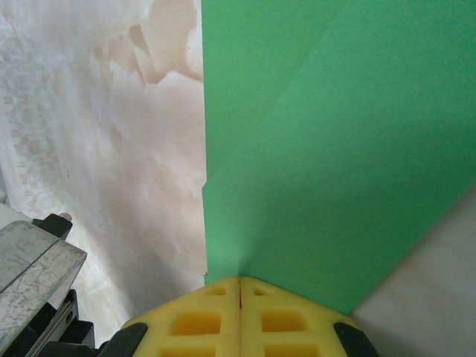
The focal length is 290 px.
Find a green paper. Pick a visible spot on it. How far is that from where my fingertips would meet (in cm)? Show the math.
Where the fingertips would meet: pixel (240, 292), depth ≈ 9.3 cm
Green paper: pixel (359, 156), depth ≈ 5.8 cm
Forward = object depth − fingertip depth = 5.8 − 9.3 = -3.5 cm
Right of the fingertips ≈ 2.4 cm
Down from the fingertips ≈ -4.0 cm
Straight-line distance = √(forward² + right² + down²) = √((-3.5)² + 2.4² + (-4.0)²) = 5.8 cm
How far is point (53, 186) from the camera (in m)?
0.251
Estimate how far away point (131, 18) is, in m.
0.105
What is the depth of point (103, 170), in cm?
15.8
